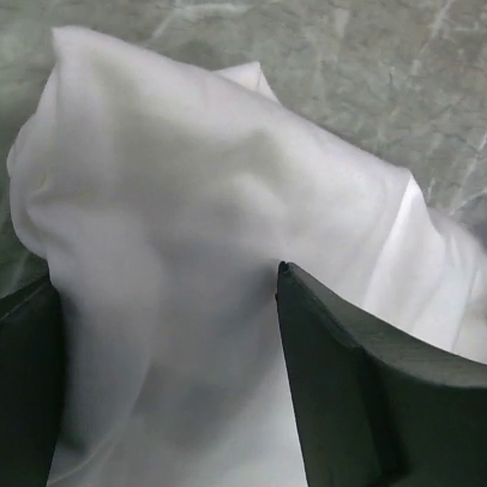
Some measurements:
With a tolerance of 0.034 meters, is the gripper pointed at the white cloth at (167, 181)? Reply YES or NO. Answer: YES
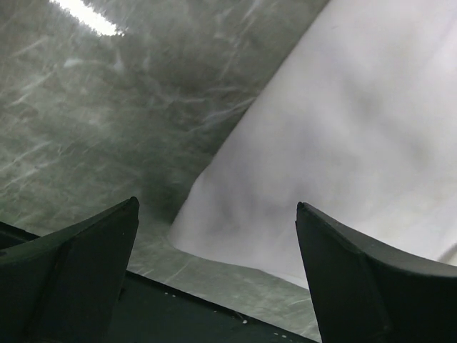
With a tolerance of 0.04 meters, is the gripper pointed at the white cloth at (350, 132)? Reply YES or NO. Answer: NO
